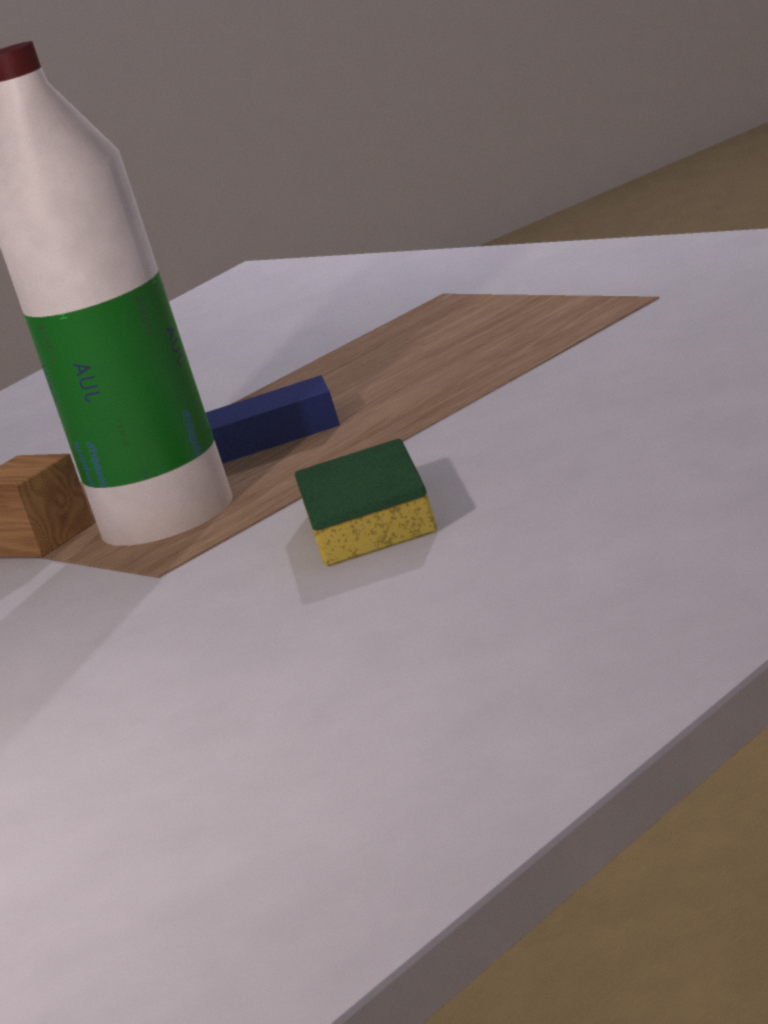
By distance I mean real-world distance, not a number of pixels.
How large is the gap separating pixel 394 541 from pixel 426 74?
11.037ft

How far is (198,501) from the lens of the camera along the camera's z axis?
1.609 metres

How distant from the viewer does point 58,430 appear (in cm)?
192.7

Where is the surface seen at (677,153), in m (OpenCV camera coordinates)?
(0.574, -0.701, 5.023)

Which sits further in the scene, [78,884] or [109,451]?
[109,451]

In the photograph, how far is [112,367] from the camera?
1.570 m

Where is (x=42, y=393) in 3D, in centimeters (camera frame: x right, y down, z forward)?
(-27.2, -9.4, 204.7)

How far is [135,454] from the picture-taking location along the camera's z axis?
1588mm

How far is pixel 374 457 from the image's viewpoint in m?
1.544

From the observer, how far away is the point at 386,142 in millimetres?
4718

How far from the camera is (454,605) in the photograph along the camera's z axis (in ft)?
4.470

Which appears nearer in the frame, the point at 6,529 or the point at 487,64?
the point at 6,529

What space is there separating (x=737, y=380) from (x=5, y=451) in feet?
1.982

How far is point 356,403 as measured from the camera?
5.780ft

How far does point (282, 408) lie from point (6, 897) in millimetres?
595

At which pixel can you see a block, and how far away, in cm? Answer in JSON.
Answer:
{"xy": [272, 419], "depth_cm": 171.6}

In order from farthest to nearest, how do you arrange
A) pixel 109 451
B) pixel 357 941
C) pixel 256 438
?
pixel 256 438
pixel 109 451
pixel 357 941

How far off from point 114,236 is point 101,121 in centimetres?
295.8
